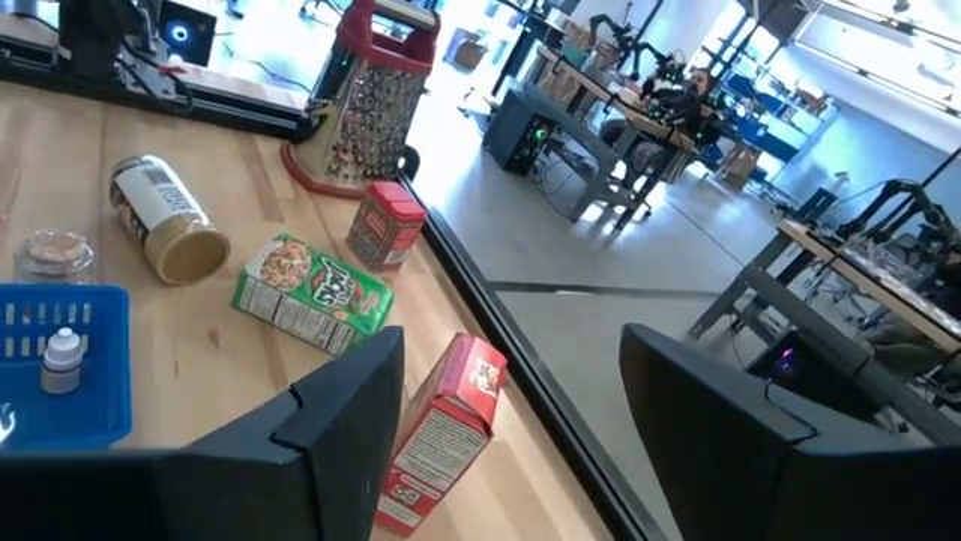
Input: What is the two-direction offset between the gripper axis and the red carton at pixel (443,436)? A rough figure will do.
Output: left: 0.03 meters, down: 0.14 meters
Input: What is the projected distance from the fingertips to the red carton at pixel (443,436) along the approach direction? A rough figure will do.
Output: 0.14 meters
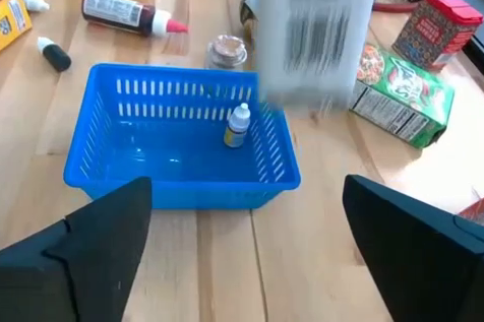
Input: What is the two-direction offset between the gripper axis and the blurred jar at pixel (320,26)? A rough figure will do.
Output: right: 0.03 meters, up: 0.05 meters
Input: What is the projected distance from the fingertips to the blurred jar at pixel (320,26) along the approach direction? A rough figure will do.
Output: 0.05 meters
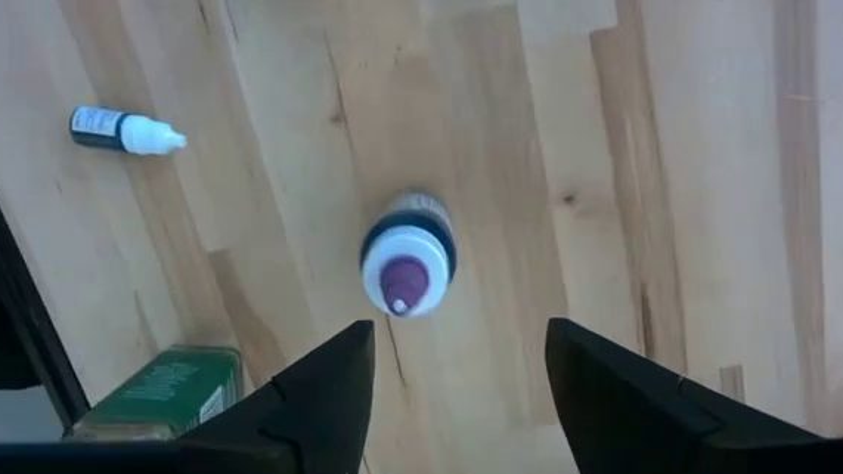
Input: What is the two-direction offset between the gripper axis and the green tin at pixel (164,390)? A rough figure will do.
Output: left: 0.13 meters, down: 0.07 meters
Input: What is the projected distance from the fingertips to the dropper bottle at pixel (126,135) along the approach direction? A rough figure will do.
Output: 0.13 meters
